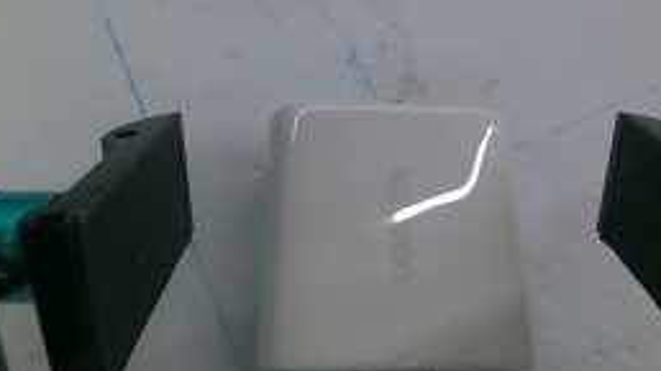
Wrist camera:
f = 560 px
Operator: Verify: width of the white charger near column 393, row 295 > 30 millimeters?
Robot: Yes.
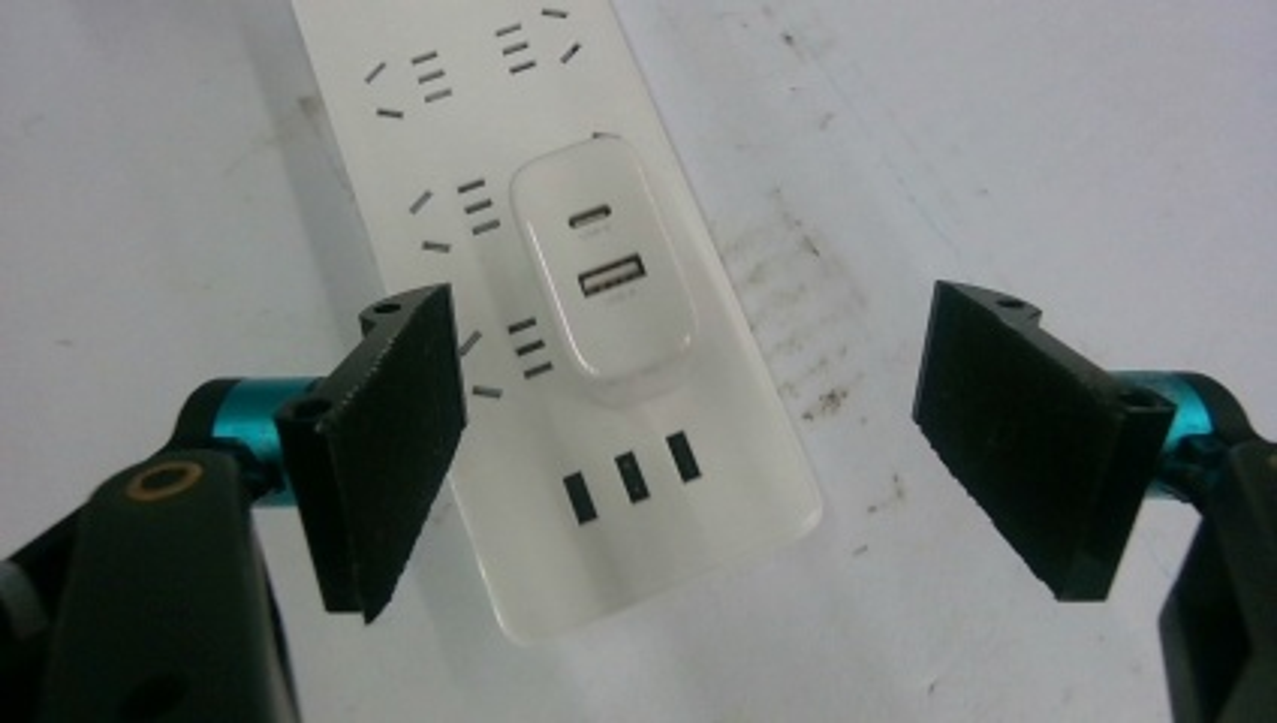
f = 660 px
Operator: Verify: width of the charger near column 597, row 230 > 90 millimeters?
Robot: No.
